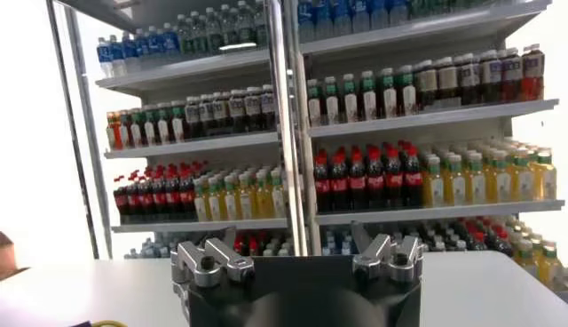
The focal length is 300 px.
Question: Is the surface at <153, 220> farther from the camera than the surface at <145, 160>? Return a boolean.
Answer: false

Question: Is the surface at <283, 93> farther from the camera than the surface at <334, 54>? Return a boolean.
Answer: false

Question: Is the surface at <117, 193> farther from the camera than the surface at <252, 60>? Return a boolean.
Answer: true

Question: Would you say the surface at <136, 69> sits under 6.7 ft away from the camera? Return a boolean.
Answer: true

Question: In the actual world, the surface at <252, 60> is how far from the surface at <153, 220>, in feet? Reply in plain English.
Answer: 2.8 ft

Question: Judging from the image, how far is the surface at <283, 93> from the surface at <136, 69>, in feet? Reply in plain English.
Answer: I get 2.6 ft.

